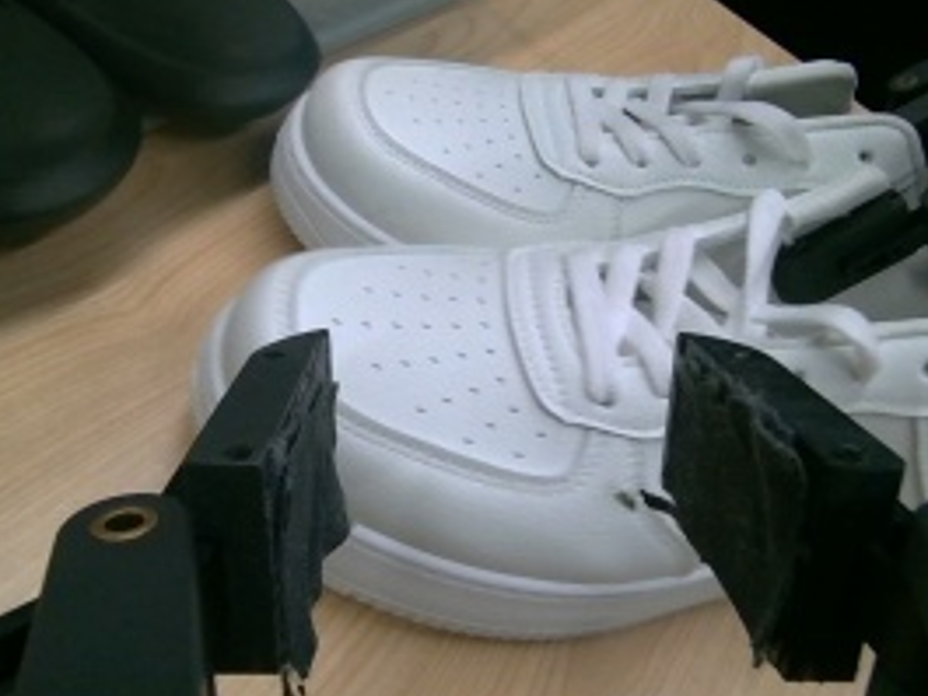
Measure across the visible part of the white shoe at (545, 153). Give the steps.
True size ≈ 20.0 cm
Edges: (274, 153), (919, 153)
Size in pixels = 919 - 274 = 645 px
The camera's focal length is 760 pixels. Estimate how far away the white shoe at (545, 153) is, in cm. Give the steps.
Distance from the camera = focal length * true size / size in pixels = 760 * 20.0 / 645 = 23.6 cm
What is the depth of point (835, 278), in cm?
21.4
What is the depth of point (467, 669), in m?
0.208
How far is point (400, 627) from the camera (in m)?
0.209
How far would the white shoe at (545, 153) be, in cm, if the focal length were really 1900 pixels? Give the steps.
Distance from the camera = focal length * true size / size in pixels = 1900 * 20.0 / 645 = 58.9 cm
